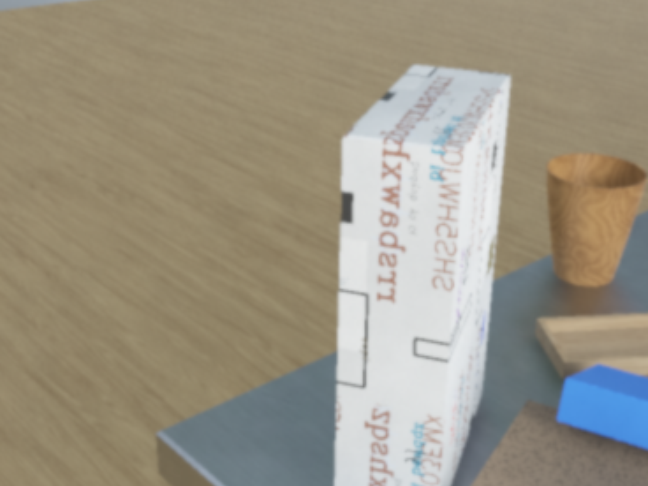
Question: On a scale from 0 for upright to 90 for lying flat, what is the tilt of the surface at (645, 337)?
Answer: 90°

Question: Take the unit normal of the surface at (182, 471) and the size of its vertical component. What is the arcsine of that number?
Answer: 1°

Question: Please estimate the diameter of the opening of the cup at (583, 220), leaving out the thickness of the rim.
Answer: 6.4 cm

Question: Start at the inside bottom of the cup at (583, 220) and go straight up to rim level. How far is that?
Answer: 6.9 cm

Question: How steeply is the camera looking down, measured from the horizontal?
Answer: 26°

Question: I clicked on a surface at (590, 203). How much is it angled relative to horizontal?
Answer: 82°

